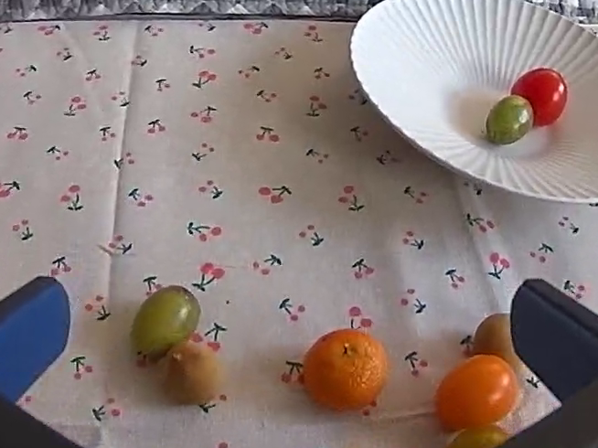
Operator: Could you tell me how far apart the white ribbed plate @ (437, 56) and the red tomato @ (544, 89) really are?
A: 160 millimetres
B: 324 millimetres
C: 79 millimetres
D: 655 millimetres
Robot: C
Operator: the smooth orange fruit @ (346, 369) broader than 60 millimetres
A: No
B: Yes
Robot: A
Operator: What is the depth value of the white ribbed plate?
A: 462 millimetres
B: 879 millimetres
Robot: A
